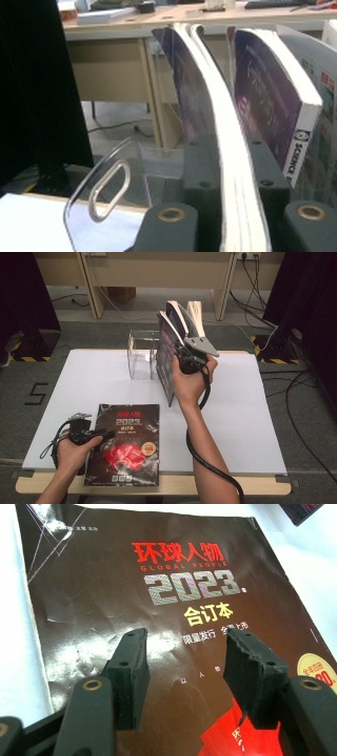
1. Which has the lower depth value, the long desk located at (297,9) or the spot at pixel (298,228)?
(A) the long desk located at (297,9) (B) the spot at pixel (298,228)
B
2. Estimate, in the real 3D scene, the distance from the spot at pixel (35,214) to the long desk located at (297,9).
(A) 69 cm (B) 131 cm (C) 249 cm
B
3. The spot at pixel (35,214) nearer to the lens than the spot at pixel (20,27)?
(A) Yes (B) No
A
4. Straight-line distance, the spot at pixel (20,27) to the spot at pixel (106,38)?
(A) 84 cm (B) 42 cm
B
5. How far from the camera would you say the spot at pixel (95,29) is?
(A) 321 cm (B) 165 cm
B
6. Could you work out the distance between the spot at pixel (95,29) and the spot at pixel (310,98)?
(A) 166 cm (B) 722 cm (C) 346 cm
A
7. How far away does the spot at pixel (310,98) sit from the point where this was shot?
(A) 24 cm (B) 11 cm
B
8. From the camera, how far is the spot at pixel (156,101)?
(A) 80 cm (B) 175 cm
B
